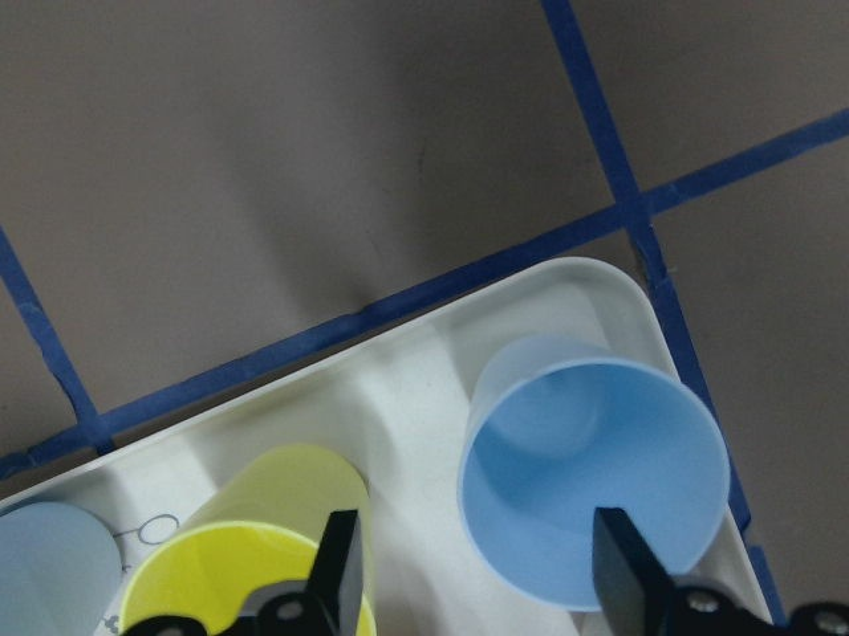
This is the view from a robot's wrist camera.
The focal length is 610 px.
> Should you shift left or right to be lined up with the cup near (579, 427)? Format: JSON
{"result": "right"}
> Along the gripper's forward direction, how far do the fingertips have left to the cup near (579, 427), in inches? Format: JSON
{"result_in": 3.8}
